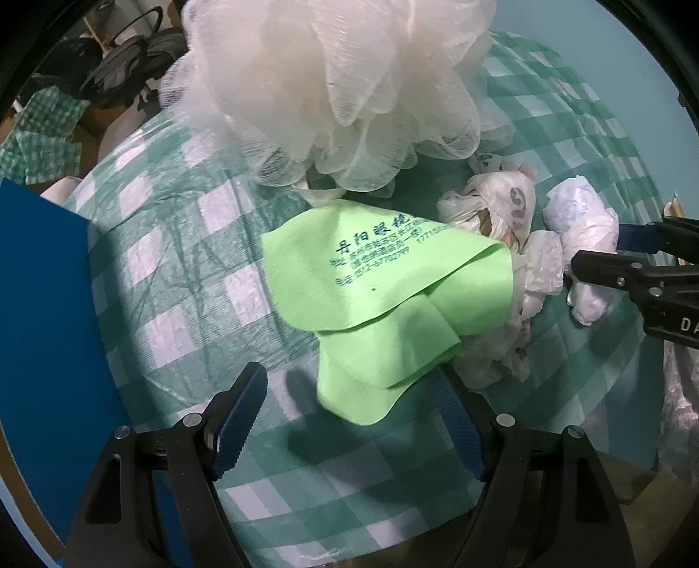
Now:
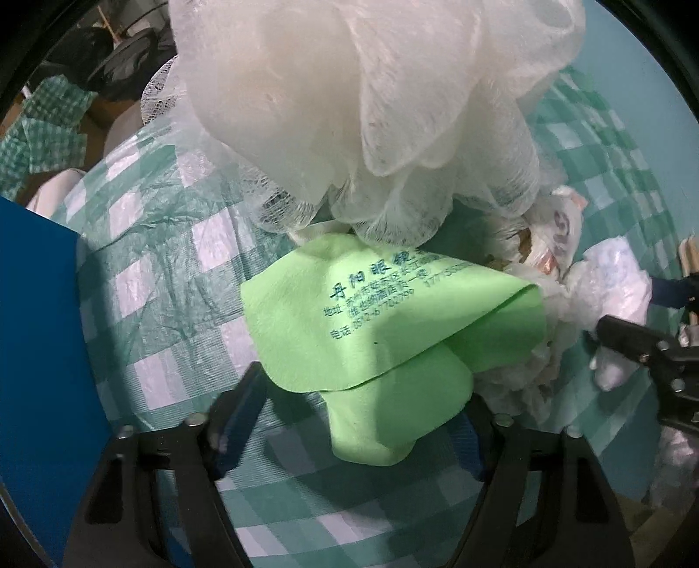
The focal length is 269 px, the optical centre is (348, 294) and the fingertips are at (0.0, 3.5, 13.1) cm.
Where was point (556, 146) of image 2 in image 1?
[524, 115]
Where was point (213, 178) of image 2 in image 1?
[216, 157]
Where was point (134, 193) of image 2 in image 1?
[143, 177]
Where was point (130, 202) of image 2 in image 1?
[139, 185]
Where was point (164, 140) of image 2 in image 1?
[170, 130]
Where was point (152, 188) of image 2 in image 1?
[160, 171]
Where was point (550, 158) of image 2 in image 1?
[518, 125]
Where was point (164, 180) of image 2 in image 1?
[171, 163]
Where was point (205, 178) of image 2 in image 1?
[208, 158]
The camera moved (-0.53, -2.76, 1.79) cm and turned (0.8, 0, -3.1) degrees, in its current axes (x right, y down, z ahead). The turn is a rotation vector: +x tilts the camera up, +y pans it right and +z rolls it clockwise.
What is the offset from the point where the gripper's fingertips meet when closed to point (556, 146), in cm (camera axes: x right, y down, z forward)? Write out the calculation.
Match in image 1: (524, 115)
Lens distortion: too large to triangulate
Depth ≈ 14.4 cm
Right of the camera ≈ 17.0 cm
Down from the camera ≈ -12.1 cm
From the fingertips = (right, down, depth) - fingertips = (17.0, -12.1, 14.4) - (0.0, 3.5, 13.1) = (17.0, -15.6, 1.3) cm
Between the fingers? no
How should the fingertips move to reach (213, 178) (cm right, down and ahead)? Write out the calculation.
Match in image 1: (216, 157)
Lens distortion: too large to triangulate
Depth ≈ 13.7 cm
Right of the camera ≈ -8.1 cm
Down from the camera ≈ -7.0 cm
From the fingertips = (right, down, depth) - fingertips = (-8.1, -7.0, 13.7) - (0.0, 3.5, 13.1) = (-8.1, -10.5, 0.6) cm
Between the fingers? no
